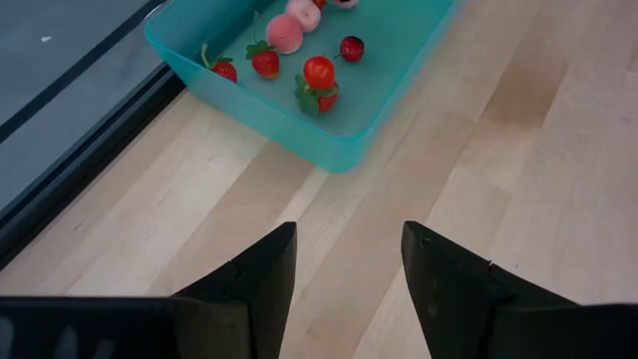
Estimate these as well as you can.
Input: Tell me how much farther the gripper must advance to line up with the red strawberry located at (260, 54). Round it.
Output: 21 cm.
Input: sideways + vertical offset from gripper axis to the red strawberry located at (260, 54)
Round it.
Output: Left: 6 cm and up: 7 cm.
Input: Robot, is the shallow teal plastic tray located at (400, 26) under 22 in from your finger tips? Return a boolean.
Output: True
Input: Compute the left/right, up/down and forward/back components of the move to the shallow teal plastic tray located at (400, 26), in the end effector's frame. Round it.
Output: Right: 7 cm, up: 9 cm and forward: 26 cm.
